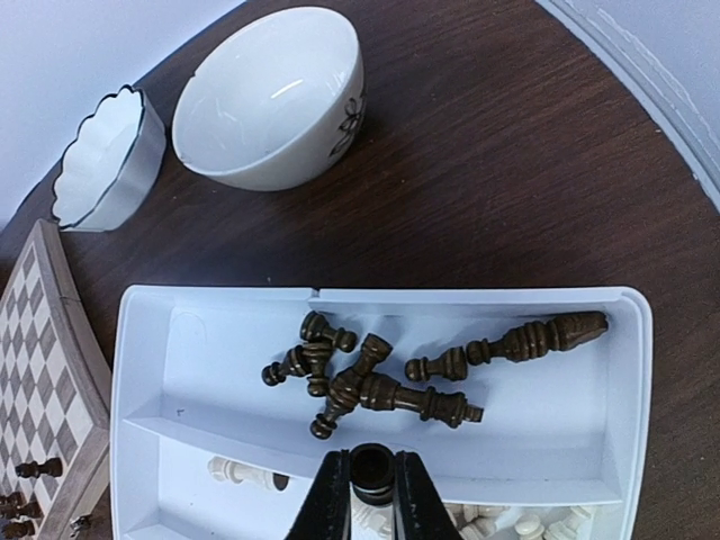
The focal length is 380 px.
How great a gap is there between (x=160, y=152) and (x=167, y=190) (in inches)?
1.42

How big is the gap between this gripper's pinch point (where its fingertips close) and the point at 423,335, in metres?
0.09

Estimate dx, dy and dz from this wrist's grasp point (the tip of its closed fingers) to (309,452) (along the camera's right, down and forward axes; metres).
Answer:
(-0.030, 0.041, 0.088)

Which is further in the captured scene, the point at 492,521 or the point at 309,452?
the point at 309,452

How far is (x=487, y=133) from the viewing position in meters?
0.20

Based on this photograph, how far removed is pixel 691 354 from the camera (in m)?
0.14

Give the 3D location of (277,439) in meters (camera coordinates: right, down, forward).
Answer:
(-0.047, 0.092, 0.187)

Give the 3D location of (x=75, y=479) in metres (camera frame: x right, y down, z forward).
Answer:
(-0.227, 0.167, 0.206)

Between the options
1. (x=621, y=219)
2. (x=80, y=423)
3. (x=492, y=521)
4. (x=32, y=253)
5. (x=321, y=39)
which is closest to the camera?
(x=492, y=521)

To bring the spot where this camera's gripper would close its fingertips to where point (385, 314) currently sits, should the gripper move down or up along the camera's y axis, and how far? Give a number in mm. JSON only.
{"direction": "up", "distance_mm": 32}

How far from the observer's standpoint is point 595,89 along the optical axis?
0.605ft

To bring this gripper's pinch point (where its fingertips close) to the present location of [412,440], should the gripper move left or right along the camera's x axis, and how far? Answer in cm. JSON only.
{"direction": "right", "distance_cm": 2.0}

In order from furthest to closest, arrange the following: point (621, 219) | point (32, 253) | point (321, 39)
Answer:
point (32, 253)
point (321, 39)
point (621, 219)

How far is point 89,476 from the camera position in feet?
0.66

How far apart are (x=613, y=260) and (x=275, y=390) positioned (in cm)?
18.8

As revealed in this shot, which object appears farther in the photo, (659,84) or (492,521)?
(659,84)

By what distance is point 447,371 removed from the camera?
161 millimetres

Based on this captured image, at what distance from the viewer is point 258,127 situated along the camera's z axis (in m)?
0.23

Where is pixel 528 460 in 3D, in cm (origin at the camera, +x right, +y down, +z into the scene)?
(7.4, 8.8, 14.7)

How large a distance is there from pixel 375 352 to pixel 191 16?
42.1 centimetres

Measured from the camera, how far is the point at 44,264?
28.4 centimetres

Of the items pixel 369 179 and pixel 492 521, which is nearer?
pixel 492 521

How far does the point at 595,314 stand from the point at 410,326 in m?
0.09

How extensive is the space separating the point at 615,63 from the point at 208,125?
26.1 cm

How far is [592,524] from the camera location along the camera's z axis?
0.392 feet

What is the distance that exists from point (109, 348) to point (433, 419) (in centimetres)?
25.2

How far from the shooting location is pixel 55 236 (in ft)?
1.05
